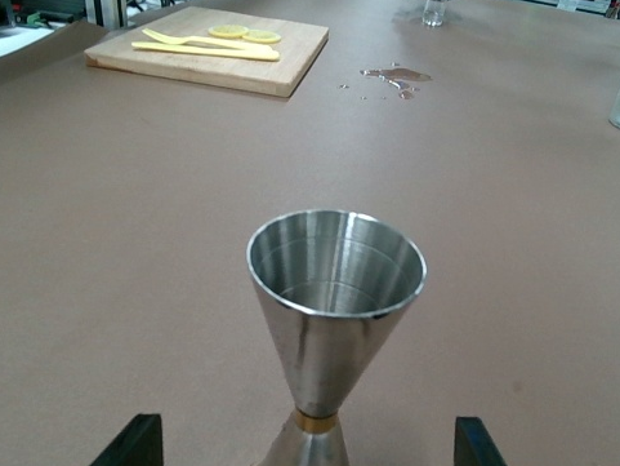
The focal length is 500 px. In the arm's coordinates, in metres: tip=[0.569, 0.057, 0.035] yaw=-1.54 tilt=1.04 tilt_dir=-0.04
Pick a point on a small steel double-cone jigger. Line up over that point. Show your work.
Small steel double-cone jigger: at (335, 275)
Going straight down, the gripper lands at: (311, 425)
Offset right in the image ≈ 0.003 m
Offset up in the image ≈ 0.023 m
Image right, in the arm's axes = (cos(yaw), sin(yaw)) = (cos(-1.54), sin(-1.54)) = (0.031, -1.000)
Image up, in the arm's axes = (-sin(yaw), cos(yaw)) = (1.000, 0.031)
Move = offset right × image right + offset up × image up = 0.003 × (0.031, -1.000) + 0.023 × (1.000, 0.031) = (0.023, -0.002) m
New position = tip + move = (0.569, 0.057) + (0.023, -0.002) = (0.592, 0.055) m
Length of the move = √(0.023² + (-0.002)²) = 0.023 m
Lined up to begin with (within 0.02 m)? 0.023 ≥ 0.02, so no
